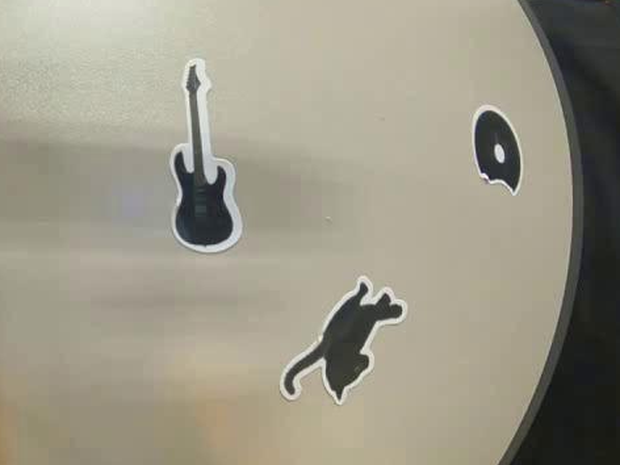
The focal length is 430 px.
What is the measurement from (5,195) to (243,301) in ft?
0.275

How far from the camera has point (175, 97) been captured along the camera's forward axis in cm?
12.3

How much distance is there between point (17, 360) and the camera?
100 millimetres

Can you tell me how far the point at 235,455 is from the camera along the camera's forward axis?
13.4 centimetres

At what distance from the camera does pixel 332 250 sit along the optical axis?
148 mm

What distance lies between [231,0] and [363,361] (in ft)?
0.504

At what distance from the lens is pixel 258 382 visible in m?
0.135

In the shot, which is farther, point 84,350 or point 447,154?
point 447,154

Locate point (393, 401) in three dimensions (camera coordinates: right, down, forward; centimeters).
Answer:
(4.1, 7.6, 16.7)

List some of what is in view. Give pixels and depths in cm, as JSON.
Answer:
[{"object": "sticker-covered cabinet door", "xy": [243, 251], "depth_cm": 13.3}]

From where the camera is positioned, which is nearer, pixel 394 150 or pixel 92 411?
pixel 92 411

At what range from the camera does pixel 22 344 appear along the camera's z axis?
100mm

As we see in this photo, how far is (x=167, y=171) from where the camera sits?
0.122m

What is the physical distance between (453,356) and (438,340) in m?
0.017

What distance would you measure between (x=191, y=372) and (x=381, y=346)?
74 mm

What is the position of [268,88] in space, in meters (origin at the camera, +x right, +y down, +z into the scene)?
(-0.010, -0.055, 0.137)

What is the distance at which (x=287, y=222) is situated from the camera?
140 millimetres
